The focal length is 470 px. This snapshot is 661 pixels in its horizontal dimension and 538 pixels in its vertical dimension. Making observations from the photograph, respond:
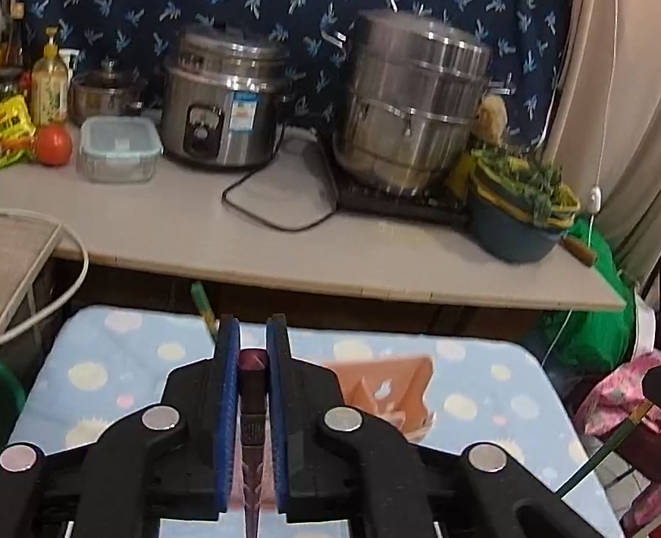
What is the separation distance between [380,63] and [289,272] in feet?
1.303

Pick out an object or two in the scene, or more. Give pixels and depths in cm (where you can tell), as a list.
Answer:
- dark red chopstick (252, 480)
- tabletop (115, 374): 49.2 cm

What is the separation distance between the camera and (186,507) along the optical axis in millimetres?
67

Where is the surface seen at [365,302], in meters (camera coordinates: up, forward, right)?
(-0.057, 0.801, 0.061)

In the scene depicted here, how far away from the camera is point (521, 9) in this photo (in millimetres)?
1003

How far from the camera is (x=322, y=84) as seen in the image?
1.117 meters

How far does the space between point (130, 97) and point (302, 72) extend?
429 mm

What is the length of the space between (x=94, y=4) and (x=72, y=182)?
1.723 feet

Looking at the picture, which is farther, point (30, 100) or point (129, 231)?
point (30, 100)

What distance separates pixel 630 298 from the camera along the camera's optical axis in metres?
1.143

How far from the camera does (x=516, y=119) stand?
1.104 m

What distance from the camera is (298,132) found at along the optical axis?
3.969 feet

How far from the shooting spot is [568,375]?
1.096m

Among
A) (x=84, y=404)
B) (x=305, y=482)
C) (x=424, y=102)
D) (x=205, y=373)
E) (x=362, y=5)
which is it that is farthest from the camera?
(x=362, y=5)

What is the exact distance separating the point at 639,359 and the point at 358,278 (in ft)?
2.842

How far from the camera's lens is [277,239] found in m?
0.744

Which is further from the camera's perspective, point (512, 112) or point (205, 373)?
point (512, 112)

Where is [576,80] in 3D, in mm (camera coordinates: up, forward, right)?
(456, 1027, 665)
